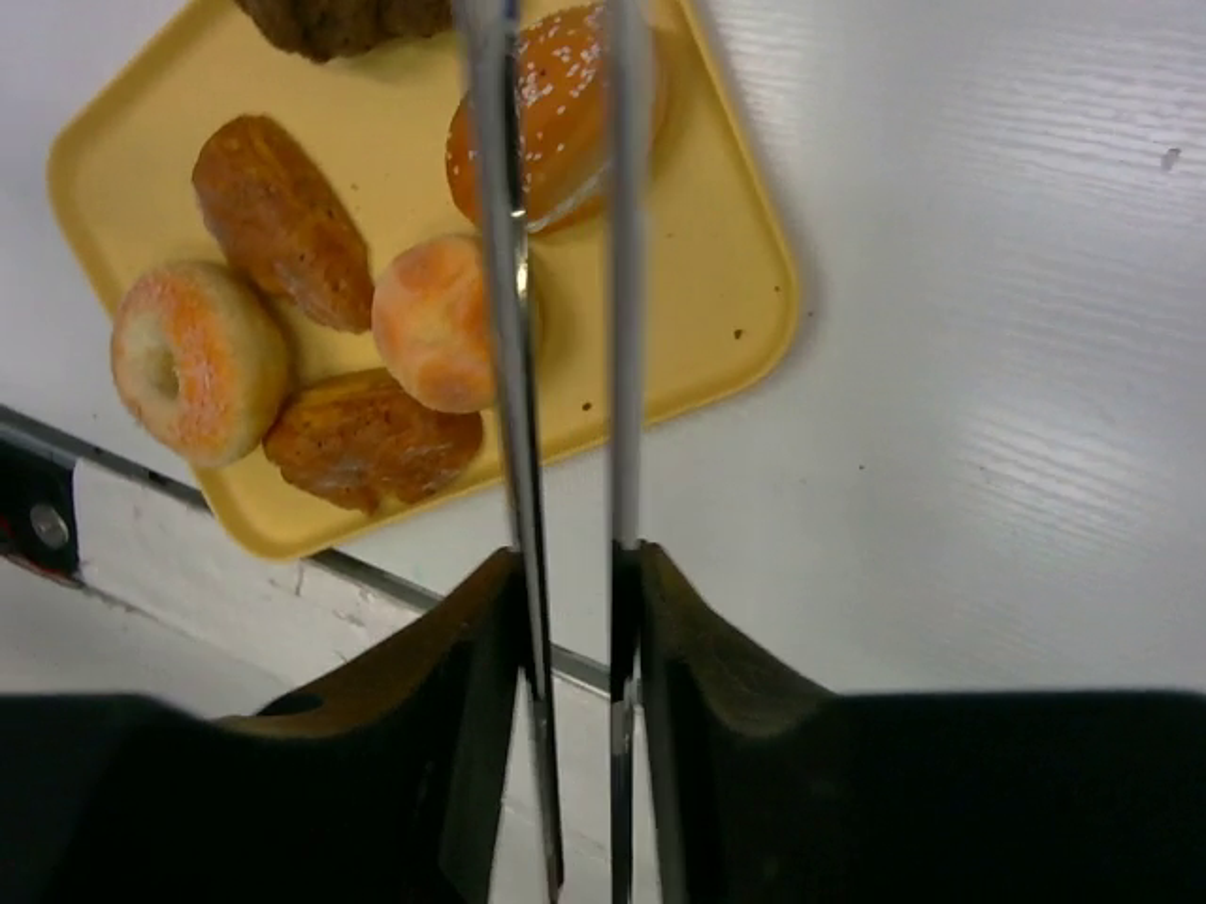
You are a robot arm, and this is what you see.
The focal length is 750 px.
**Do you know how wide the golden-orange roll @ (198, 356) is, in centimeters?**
8.5cm

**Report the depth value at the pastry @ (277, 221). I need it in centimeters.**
29.0cm

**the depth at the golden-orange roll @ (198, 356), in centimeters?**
29.3cm

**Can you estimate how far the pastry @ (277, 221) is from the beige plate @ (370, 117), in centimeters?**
5.4cm

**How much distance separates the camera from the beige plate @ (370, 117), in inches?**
11.2in

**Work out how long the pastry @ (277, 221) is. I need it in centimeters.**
9.1cm

